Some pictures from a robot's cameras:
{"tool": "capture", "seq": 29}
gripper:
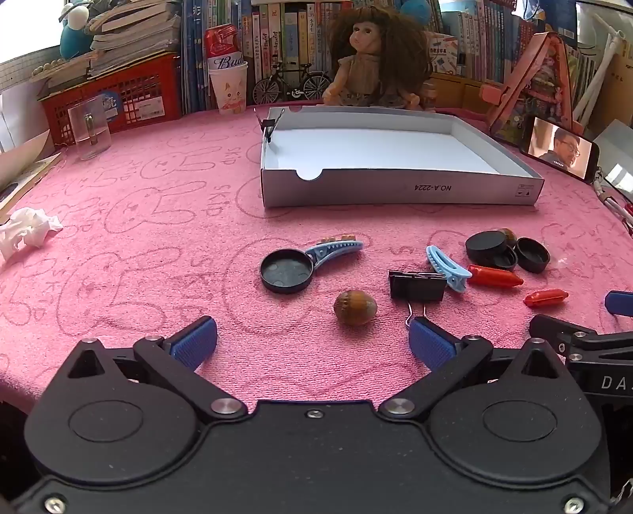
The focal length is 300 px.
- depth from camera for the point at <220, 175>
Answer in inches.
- I'd say 11.7 in.
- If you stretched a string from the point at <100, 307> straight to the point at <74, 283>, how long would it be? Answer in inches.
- roughly 1.8 in
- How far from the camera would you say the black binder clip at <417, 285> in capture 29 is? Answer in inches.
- Depth: 6.5 in.
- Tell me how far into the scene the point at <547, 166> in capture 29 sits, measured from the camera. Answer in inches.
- Somewhere near 15.1 in.
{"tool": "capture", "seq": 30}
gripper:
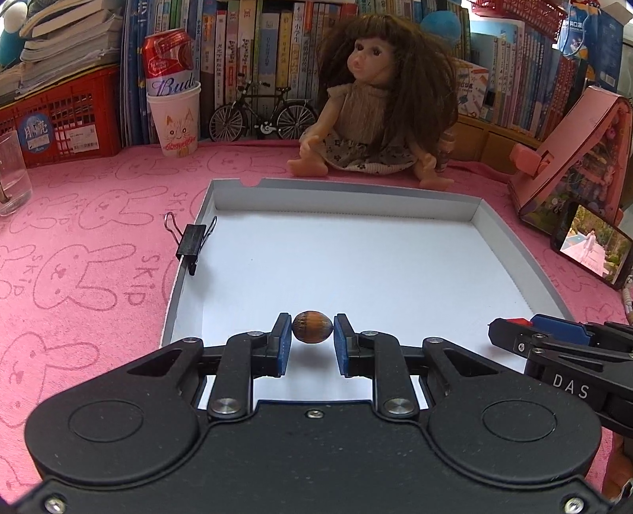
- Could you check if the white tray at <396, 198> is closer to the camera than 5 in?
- No.
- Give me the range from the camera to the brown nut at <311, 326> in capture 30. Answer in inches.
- Somewhere near 6.1 in.
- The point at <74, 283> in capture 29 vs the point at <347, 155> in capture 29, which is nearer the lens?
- The closer one is the point at <74, 283> in capture 29.
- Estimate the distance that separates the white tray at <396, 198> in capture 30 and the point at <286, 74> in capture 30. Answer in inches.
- Roughly 11.2 in in a straight line.
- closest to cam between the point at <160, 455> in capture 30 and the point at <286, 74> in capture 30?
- The point at <160, 455> in capture 30 sits closer.
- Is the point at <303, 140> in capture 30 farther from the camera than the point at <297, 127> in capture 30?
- No.
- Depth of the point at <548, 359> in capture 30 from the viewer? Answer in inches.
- Depth: 3.9 in.
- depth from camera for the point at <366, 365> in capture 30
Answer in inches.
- Approximately 3.9 in.
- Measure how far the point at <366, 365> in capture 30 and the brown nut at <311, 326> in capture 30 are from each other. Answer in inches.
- Roughly 2.3 in in a straight line.
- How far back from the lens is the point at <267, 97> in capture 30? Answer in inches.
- It's about 16.2 in away.
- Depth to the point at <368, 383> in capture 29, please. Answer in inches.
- I'd say 5.3 in.
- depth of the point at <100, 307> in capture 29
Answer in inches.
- 6.3 in from the camera.
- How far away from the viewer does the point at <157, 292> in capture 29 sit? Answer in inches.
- Looks like 6.8 in.
